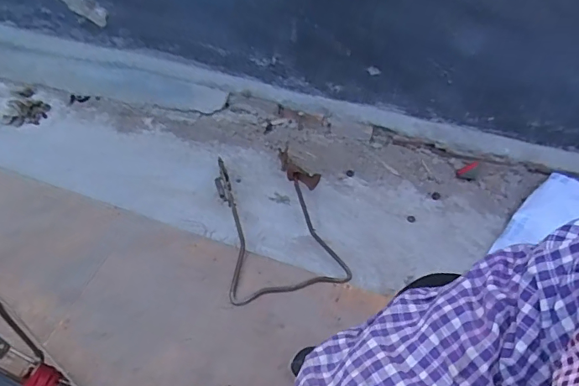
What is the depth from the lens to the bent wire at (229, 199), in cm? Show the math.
Edge pixels: (217, 158), (352, 278)
Real size parallel to the image plane ≈ 40.9 cm
Size in the image = √((352 − 217)² + (278 − 158)²) = 181 px
Focal length ≈ 480 px
Distance = focal length × real size ÷ size in the image = 480 × 40.9 ÷ 181 = 108.5 cm
